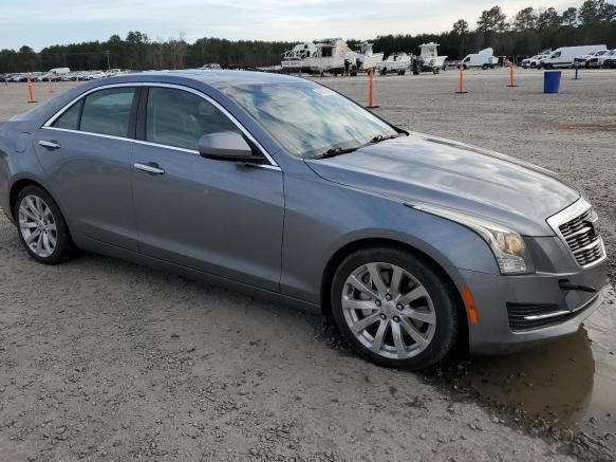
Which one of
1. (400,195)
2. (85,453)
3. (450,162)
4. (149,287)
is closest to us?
(85,453)

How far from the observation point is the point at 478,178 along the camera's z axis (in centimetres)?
359

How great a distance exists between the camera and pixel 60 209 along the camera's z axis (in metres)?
4.80

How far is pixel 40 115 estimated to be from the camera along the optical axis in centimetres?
498

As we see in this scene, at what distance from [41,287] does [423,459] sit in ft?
11.2

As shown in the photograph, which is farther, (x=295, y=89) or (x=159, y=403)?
(x=295, y=89)

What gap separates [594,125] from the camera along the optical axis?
1360cm

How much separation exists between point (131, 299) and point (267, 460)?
2.17 m

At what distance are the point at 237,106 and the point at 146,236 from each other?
1207 millimetres

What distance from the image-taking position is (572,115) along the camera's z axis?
15.8 metres

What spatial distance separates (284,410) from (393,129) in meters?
2.67

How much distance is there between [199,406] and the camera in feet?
10.1

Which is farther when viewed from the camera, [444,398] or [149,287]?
[149,287]

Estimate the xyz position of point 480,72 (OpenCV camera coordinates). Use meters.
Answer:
(19.08, -17.57, 63.10)

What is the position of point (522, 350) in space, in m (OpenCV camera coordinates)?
(1.17, 0.65, 3.12)

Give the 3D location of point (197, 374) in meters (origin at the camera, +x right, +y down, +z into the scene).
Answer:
(-0.65, 0.85, 3.37)

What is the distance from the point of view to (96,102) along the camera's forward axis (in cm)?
465

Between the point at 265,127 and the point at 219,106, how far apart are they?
0.40m

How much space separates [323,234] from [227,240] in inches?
30.4

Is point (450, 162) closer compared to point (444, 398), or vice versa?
point (444, 398)

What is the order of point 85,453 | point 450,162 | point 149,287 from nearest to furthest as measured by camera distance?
point 85,453
point 450,162
point 149,287

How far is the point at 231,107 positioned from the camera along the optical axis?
3.91 m

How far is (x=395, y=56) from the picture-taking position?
66493 mm
